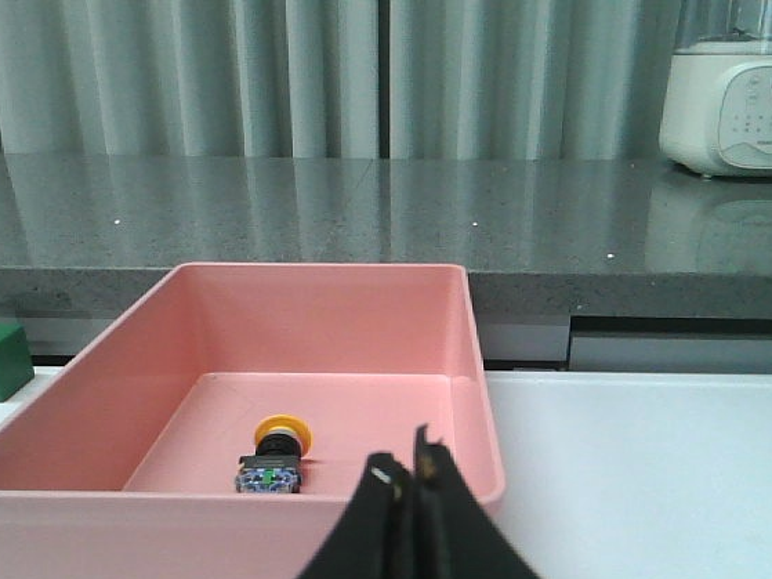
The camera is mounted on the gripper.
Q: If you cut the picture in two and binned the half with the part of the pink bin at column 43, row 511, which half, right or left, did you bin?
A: left
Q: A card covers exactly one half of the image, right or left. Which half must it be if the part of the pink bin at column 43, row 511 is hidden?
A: left
